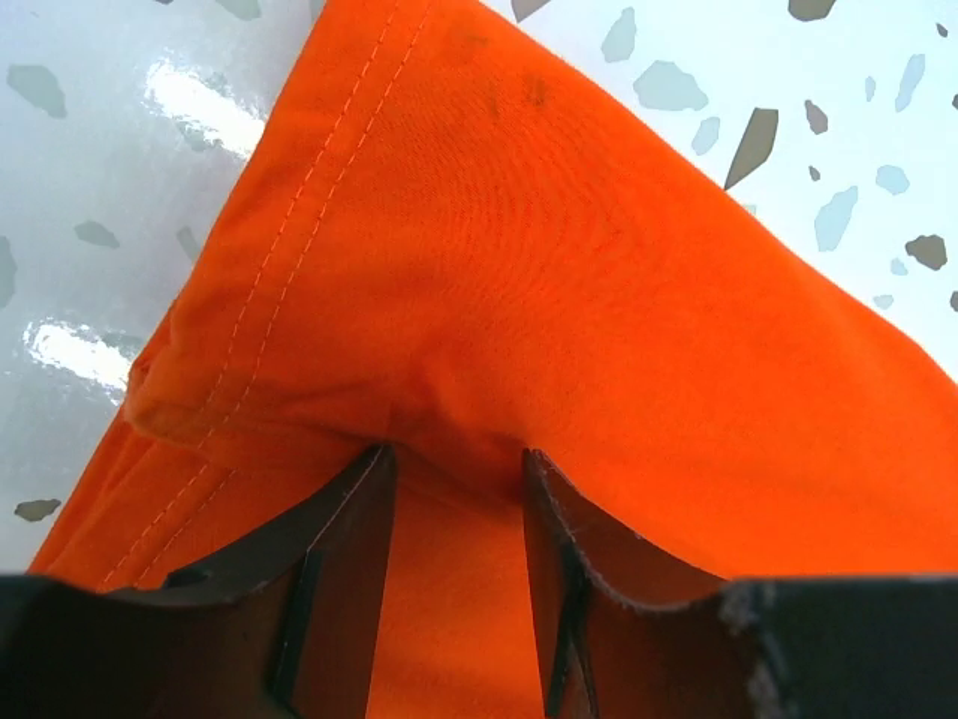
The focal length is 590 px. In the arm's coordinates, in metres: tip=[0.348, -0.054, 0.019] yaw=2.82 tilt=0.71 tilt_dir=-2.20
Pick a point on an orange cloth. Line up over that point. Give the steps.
Orange cloth: pixel (464, 265)
Going straight down, the gripper lands at: (456, 460)
Error right in the image ≈ 0.003 m
Error up in the image ≈ 0.049 m
Image right, in the arm's axes = (cos(yaw), sin(yaw)) = (cos(2.82), sin(2.82)) = (-0.949, 0.316)
Image up, in the arm's axes = (-sin(yaw), cos(yaw)) = (-0.316, -0.949)
Move = error right × image right + error up × image up = 0.003 × (-0.949, 0.316) + 0.049 × (-0.316, -0.949) = (-0.018, -0.046) m
Goal = tip + move = (0.348, -0.054) + (-0.018, -0.046) = (0.330, -0.100) m
Length of the move = √((-0.018)² + (-0.046)²) = 0.049 m
Already lined up (within 0.02 m)? 0.049 ≥ 0.02, so no
